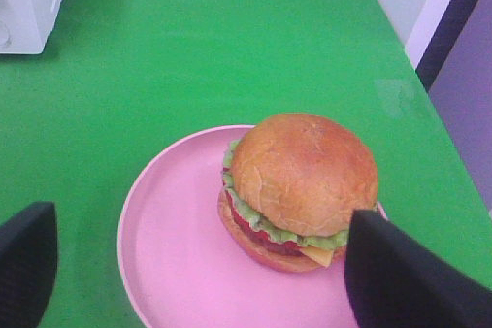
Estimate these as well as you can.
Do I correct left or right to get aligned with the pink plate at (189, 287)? Left.
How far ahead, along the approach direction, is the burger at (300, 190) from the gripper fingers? 18.1 centimeters.
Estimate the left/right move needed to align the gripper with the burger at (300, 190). 6.4 centimeters to the right.
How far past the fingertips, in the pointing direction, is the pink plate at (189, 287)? 18.9 centimeters.
